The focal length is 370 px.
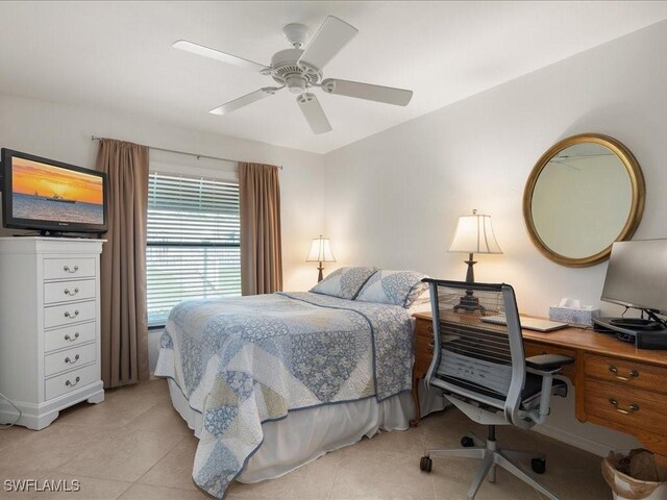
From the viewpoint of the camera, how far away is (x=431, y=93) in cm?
287

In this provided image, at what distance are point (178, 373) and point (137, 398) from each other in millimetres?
678

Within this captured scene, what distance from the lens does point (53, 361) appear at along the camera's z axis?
2543mm

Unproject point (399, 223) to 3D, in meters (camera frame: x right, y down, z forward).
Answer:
(0.64, -0.26, 3.55)

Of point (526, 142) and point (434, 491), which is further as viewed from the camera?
point (526, 142)

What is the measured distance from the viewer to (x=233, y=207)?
13.2 feet

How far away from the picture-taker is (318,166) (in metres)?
4.61

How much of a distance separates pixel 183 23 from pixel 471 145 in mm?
2156

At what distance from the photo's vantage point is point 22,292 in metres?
2.50

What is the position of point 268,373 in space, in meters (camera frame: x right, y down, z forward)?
(-0.34, 0.64, 1.90)

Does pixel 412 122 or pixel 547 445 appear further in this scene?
pixel 412 122

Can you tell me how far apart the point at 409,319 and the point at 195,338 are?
4.60 ft

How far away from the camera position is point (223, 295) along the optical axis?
3963mm

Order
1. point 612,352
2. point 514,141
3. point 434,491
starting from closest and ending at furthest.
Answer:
point 612,352 < point 434,491 < point 514,141

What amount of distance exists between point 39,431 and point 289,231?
2.78 m

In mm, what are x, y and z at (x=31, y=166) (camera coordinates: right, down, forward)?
(-2114, -588, 2588)

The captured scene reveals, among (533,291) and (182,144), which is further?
(182,144)

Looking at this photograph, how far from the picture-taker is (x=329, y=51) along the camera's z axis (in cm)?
175

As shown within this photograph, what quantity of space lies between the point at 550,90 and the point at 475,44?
0.66m

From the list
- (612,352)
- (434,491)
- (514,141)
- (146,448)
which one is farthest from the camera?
(514,141)

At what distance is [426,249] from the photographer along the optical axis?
3.27 m

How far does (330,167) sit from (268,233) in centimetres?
119

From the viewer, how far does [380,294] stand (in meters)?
2.88
